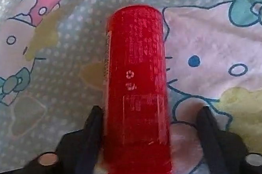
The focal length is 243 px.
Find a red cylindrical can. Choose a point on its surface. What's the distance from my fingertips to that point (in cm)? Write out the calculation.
Where the fingertips would meet: pixel (153, 120), depth ≈ 12.9 cm
Red cylindrical can: pixel (137, 98), depth ≈ 10.6 cm
Ahead = object depth - fingertip depth = 10.6 - 12.9 = -2.3 cm
Right of the fingertips ≈ -0.7 cm
Down from the fingertips ≈ -1.7 cm
Total distance = √(ahead² + right² + down²) = √((-2.3)² + (-0.7)² + (-1.7)²) = 2.9 cm
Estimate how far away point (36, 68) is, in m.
0.160
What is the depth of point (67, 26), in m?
0.166
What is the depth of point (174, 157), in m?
0.108
